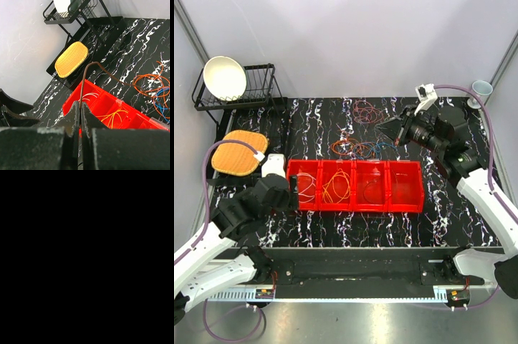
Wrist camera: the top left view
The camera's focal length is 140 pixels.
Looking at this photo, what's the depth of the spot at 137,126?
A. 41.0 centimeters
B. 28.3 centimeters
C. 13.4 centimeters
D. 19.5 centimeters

A

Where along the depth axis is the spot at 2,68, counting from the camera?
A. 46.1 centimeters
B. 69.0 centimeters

B

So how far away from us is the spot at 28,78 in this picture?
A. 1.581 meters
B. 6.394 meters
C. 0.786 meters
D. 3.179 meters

C

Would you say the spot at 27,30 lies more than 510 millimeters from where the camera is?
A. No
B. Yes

B

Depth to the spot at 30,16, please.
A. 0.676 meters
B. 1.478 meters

A

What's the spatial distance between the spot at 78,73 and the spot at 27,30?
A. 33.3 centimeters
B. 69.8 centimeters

A

